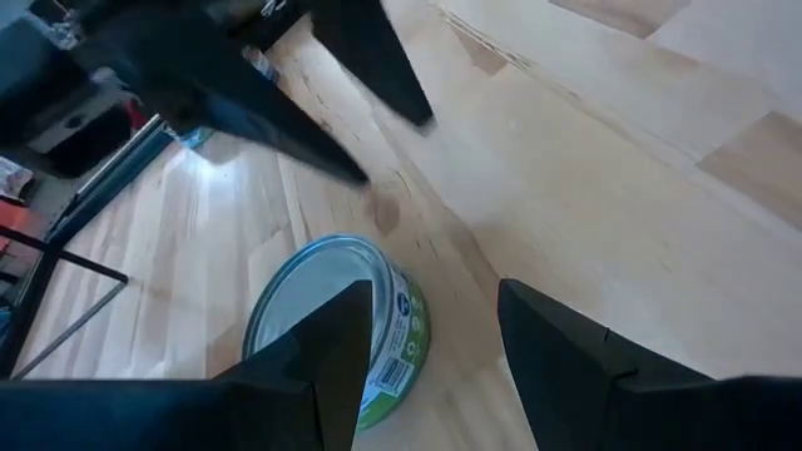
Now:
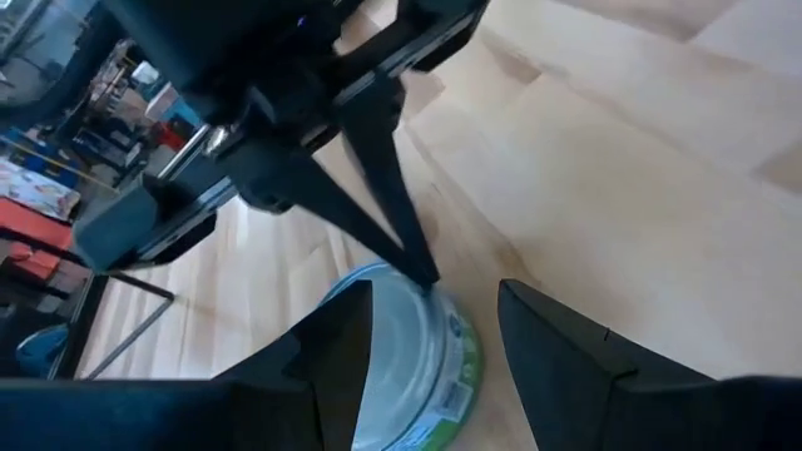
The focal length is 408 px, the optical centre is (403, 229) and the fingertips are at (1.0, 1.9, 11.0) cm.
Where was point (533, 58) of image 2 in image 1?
[500, 48]
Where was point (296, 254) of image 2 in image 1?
[257, 237]
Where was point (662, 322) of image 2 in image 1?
[614, 308]
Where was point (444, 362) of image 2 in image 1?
[386, 338]
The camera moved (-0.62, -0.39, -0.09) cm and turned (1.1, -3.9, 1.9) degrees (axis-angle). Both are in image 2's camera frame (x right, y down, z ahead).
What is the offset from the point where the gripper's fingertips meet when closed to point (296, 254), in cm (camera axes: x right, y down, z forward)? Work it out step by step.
Same point in image 1: (257, 237)
Lens distortion: small
Without the rotation = (257, 237) rotated by (-1.1, 3.9, -1.9) degrees = (288, 249)
Parallax in x = 288 − 296 = -8 px, too small to triangulate
Depth by eye ≈ 31.0 cm
Right of the camera = (x − centre x) × depth / focal length = (296 − 403) × 31.0 / 408 = -8.1 cm
Down from the camera = (y − centre y) × depth / focal length = (254 − 229) × 31.0 / 408 = 1.9 cm
Offset = (right, down, depth) − fingertips = (-8.1, 1.9, 31.0) − (1.0, 1.9, 11.0) = (-9.1, 0.0, 20.0) cm
Would the fingertips close on that exact spot? no
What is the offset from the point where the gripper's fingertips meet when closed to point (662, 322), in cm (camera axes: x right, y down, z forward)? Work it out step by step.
Same point in image 1: (614, 308)
Lens distortion: small, but the shift is too small to rely on once the turn is undone
Depth by eye ≈ 13.9 cm
Right of the camera = (x − centre x) × depth / focal length = (662 − 403) × 13.9 / 408 = 8.8 cm
Down from the camera = (y − centre y) × depth / focal length = (322 − 229) × 13.9 / 408 = 3.2 cm
Offset = (right, down, depth) − fingertips = (8.8, 3.2, 13.9) − (1.0, 1.9, 11.0) = (7.8, 1.3, 2.9) cm
Would the fingertips close on that exact spot? no
